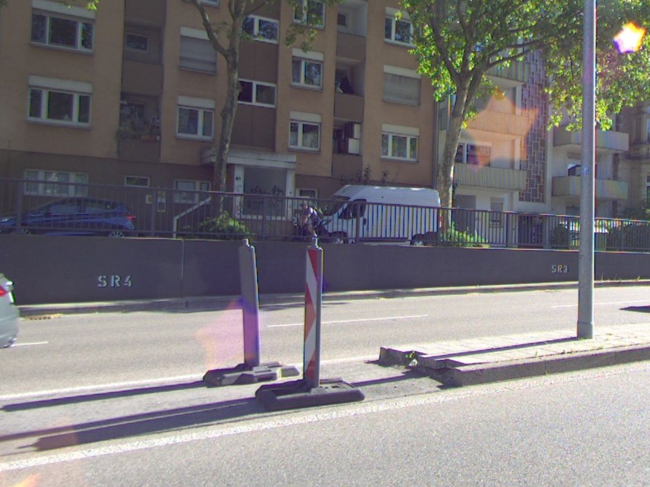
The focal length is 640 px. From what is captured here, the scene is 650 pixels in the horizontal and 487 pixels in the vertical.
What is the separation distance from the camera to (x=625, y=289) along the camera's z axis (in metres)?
15.5

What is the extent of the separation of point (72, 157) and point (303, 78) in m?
11.2

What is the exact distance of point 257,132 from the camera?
28345 millimetres

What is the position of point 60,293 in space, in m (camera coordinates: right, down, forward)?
(-2.65, 0.49, 6.83)

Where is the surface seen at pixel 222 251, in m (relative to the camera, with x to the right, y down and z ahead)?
(-2.15, 0.15, 13.99)

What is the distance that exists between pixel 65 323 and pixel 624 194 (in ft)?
123

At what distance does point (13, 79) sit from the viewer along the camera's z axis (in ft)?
80.2

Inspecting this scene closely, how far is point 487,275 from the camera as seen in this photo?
1703 cm

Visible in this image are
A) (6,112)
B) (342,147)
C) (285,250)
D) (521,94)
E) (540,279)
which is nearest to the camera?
(285,250)

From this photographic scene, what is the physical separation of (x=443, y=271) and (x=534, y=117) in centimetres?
2155

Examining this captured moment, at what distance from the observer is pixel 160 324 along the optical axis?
1007cm

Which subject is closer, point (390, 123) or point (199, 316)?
point (199, 316)

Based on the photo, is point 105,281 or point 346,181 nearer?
point 105,281

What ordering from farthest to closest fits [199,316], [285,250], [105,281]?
[285,250] > [105,281] > [199,316]

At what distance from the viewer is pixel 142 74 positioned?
86.2 ft

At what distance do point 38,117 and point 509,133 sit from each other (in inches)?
863

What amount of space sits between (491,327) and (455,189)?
80.1ft

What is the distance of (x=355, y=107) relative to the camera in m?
30.0

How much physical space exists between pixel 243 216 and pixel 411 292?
12085 mm

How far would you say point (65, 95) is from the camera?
29.1 metres

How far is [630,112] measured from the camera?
37.1 metres

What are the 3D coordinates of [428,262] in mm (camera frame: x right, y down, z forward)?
(2663, 469, 16123)

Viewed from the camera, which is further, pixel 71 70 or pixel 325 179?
pixel 325 179
